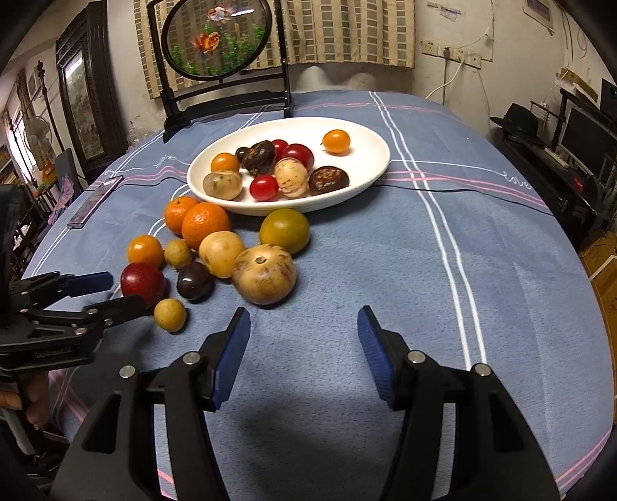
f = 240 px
Measure how far point (167,179) and point (437,69) are from each other. (Unit: centimeters)
Somewhere around 124.2cm.
Could you estimate how far point (259,436) is from the camera? (Unit: centimeters)
Estimated at 10.4cm.
What's the camera's distance to point (434,101)? (Unit: centimeters)
It's 87.5cm away.
